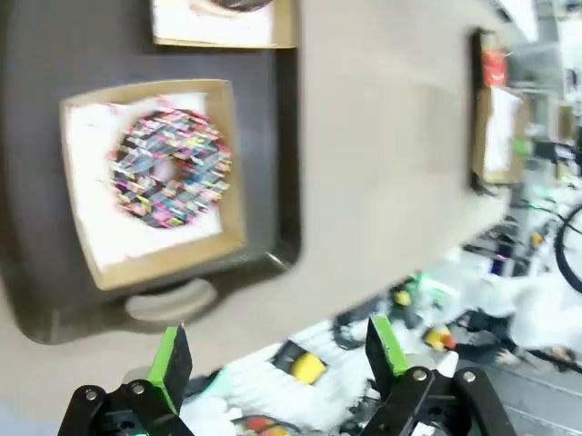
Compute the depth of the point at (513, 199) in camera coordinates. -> ~201 cm.
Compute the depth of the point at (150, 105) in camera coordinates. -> ~24 cm.
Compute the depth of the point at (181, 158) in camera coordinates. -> ~24 cm.
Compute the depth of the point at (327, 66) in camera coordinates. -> ~36 cm.
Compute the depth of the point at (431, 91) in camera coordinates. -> ~51 cm.
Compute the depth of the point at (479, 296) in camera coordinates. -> ~80 cm.
